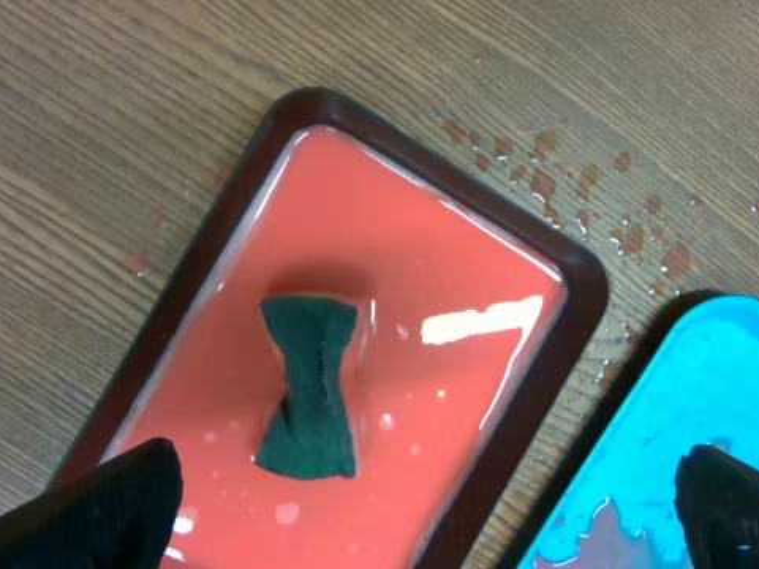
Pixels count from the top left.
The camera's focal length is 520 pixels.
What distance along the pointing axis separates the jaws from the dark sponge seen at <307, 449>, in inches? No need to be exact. I'd say 5in.
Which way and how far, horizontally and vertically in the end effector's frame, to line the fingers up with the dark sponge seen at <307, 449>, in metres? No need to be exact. Shift 0.06m left and 0.11m down.
